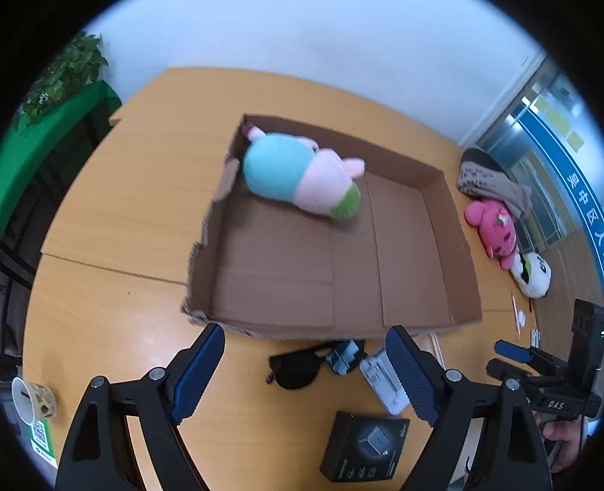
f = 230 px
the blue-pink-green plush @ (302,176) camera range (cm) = 29.2
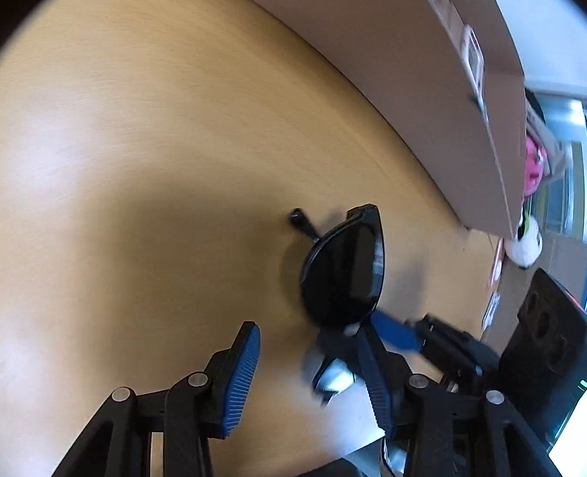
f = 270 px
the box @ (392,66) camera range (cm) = 11.1
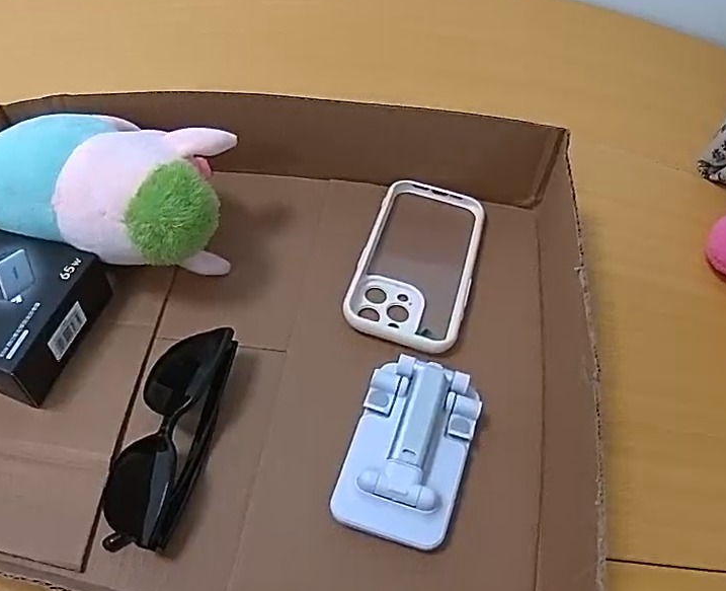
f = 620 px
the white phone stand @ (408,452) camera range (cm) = 33.2
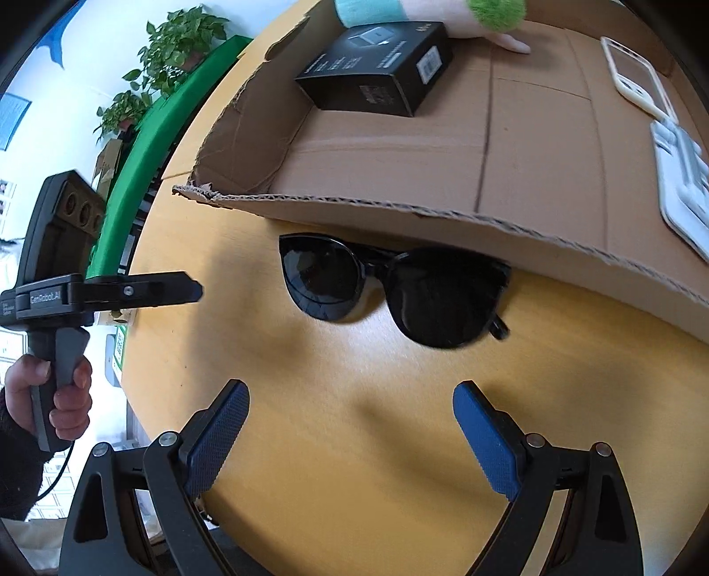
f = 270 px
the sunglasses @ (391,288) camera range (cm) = 14.9
